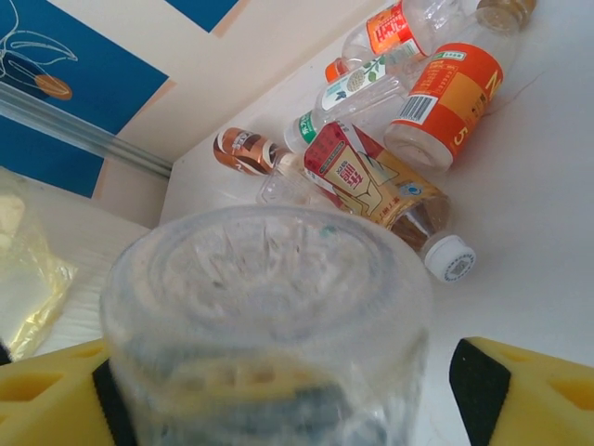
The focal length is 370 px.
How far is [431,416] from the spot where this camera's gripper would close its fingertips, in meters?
0.21

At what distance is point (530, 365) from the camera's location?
0.244 ft

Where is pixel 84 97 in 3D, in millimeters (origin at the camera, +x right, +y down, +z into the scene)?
(-392, -235, 674)

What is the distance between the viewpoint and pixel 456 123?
0.27 metres

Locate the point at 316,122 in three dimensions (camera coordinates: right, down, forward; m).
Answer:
(0.023, -0.109, 0.396)

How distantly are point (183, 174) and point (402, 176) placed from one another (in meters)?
0.59

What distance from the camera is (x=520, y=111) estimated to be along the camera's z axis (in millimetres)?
283

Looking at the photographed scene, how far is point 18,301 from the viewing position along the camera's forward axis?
37.8cm

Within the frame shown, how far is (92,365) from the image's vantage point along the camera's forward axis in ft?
0.24

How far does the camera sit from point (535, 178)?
0.848ft

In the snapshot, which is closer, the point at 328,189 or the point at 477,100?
the point at 477,100

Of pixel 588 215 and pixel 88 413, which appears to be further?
pixel 588 215

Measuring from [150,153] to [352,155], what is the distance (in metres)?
0.65

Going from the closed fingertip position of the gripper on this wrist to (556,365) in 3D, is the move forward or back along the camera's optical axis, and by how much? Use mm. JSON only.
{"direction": "back", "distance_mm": 19}

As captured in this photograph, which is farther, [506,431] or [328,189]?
[328,189]

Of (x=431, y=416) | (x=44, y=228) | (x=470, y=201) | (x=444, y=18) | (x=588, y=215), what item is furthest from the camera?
(x=44, y=228)

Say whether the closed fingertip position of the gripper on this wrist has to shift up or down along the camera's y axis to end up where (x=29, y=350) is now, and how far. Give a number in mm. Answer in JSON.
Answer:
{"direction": "down", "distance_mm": 107}

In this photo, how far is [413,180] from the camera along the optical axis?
0.887ft

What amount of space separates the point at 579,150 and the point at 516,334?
0.13m

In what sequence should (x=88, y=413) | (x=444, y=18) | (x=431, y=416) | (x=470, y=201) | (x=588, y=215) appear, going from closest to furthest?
(x=88, y=413), (x=588, y=215), (x=431, y=416), (x=470, y=201), (x=444, y=18)

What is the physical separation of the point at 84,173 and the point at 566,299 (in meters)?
0.82

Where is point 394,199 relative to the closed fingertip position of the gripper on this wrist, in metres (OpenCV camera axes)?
(0.071, -0.051, 0.170)

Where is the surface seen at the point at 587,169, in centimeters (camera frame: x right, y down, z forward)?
(19.2, -3.5, 23.7)

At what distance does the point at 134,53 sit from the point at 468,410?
0.65 metres

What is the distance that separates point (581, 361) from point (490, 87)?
19.3cm

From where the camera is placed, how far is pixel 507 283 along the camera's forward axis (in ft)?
0.82

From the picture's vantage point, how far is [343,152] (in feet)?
1.05
